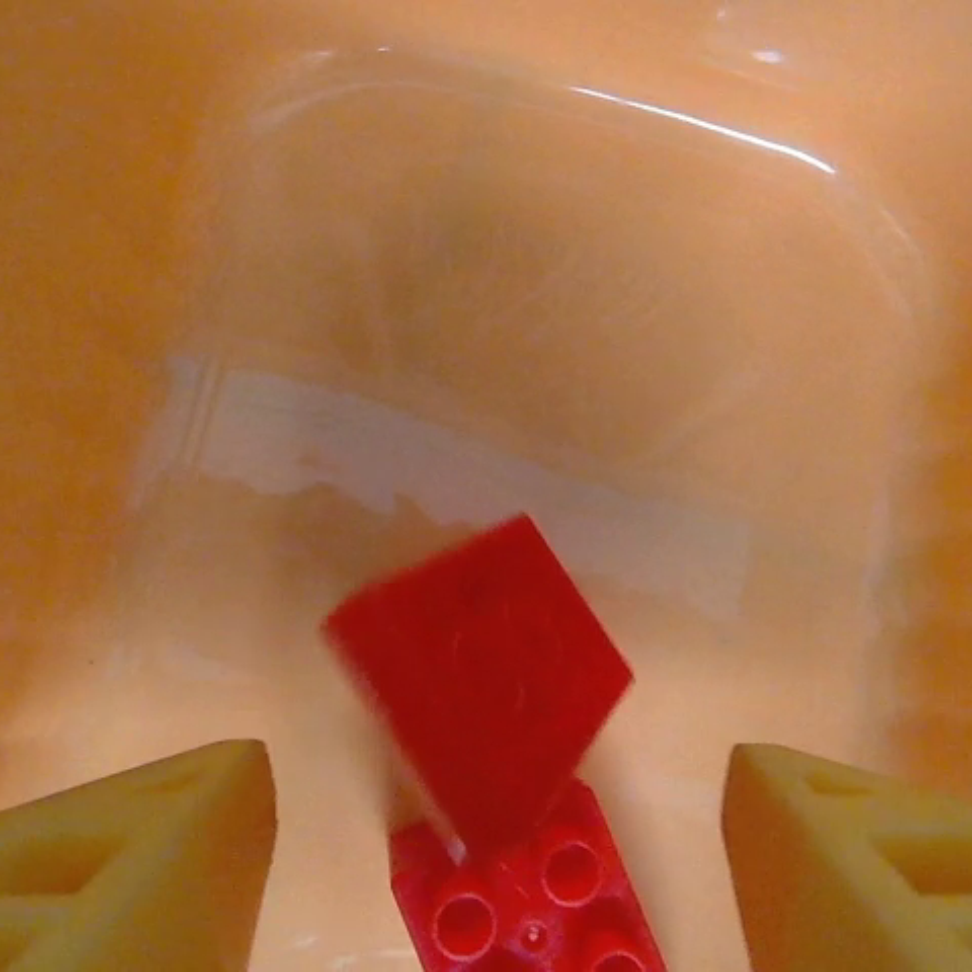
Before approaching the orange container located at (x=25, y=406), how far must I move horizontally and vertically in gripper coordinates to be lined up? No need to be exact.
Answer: left by 63 millimeters; up by 35 millimeters
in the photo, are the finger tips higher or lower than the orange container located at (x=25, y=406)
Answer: lower
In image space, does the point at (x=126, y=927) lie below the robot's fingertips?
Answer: yes
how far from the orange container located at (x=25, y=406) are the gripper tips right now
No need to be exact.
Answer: approx. 79 millimeters
